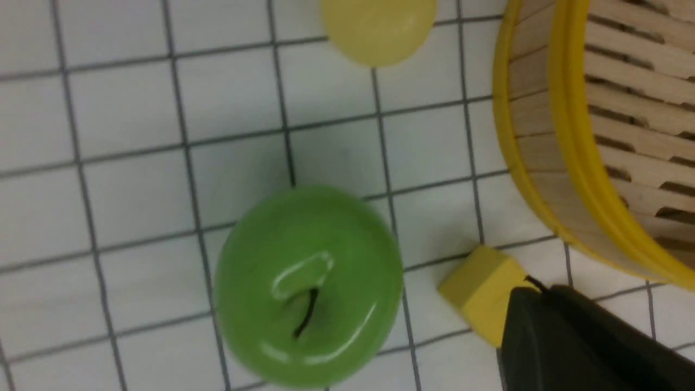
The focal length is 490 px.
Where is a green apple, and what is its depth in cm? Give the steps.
Pixel: (310, 275)
Edge pixels: (219, 261), (396, 313)
Span in pixels = √((396 - 219)² + (313 - 261)²) = 184 px
Physical span ≈ 7.3 cm
Distance from the camera = focal length × physical span / span in pixels = 490 × 7.3 / 184 = 19.4 cm
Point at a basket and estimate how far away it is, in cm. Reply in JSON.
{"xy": [594, 94], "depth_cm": 24.0}
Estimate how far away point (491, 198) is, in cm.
26.3
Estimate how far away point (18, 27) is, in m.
0.218
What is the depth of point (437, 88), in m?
0.254
